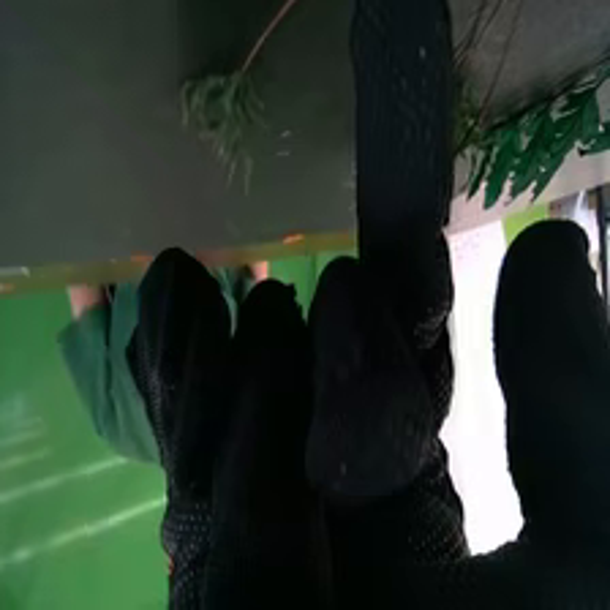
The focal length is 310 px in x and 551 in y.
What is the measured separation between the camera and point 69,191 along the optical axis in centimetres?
16.1

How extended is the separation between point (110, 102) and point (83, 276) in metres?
0.26

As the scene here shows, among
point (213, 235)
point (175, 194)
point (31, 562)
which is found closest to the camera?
point (175, 194)

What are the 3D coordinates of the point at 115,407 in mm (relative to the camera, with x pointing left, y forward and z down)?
(503, 799, 153)

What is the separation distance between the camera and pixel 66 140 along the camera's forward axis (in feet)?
0.41

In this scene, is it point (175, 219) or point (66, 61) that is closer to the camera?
point (66, 61)

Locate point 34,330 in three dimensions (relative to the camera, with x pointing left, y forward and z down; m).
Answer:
(0.956, 1.065, 0.055)

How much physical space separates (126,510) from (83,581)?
7.35 inches

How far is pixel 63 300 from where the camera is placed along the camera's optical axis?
1.10 meters

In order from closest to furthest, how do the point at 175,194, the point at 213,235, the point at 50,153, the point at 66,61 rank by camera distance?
1. the point at 66,61
2. the point at 50,153
3. the point at 175,194
4. the point at 213,235

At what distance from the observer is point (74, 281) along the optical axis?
13.25 inches

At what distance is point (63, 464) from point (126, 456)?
0.48 metres

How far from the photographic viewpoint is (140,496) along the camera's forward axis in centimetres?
120.3

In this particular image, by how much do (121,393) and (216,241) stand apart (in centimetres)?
66.2

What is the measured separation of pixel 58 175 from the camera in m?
0.15

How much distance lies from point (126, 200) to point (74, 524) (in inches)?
50.59

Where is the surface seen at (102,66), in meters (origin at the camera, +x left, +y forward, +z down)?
(0.066, 0.098, -0.043)

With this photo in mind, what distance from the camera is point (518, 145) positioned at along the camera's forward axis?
0.548 feet

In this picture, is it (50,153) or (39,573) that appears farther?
(39,573)

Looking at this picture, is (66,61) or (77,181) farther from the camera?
(77,181)

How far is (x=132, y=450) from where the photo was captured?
0.82 m

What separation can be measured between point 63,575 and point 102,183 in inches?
53.05

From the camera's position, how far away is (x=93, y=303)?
76.2cm
